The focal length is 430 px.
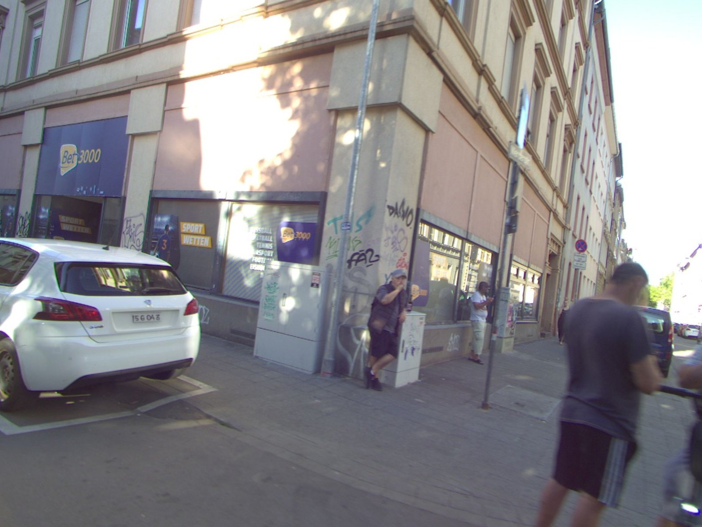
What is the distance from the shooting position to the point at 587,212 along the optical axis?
26.9m

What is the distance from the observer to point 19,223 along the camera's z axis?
520 inches

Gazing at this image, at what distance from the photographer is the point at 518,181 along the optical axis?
5.76 m

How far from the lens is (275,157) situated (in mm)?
7571

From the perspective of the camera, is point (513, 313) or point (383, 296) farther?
point (513, 313)

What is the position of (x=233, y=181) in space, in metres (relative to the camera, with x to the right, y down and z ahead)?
(-2.17, -1.46, 8.12)

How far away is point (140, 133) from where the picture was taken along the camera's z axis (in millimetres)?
9918

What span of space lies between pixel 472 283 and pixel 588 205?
19.8 meters

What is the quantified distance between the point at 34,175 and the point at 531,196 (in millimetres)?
15012

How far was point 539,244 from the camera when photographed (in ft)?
50.5

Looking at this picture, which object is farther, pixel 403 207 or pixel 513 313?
pixel 513 313

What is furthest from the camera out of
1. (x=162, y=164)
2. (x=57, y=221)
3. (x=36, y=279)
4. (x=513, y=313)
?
(x=57, y=221)

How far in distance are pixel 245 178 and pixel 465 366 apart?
17.8ft

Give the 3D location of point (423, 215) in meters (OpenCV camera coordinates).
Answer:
(1.22, -0.77, 7.24)

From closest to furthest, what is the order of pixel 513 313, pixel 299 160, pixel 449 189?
pixel 299 160, pixel 449 189, pixel 513 313

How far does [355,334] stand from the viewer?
20.8 ft

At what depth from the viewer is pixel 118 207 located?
10.9 m

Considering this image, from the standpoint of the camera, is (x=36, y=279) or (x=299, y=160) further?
(x=299, y=160)

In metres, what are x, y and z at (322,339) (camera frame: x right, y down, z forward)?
(-0.41, 1.07, 6.28)

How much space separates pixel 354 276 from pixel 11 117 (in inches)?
545

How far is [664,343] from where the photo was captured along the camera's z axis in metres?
1.99

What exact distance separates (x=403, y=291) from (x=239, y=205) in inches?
149

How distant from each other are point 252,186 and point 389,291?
11.0ft
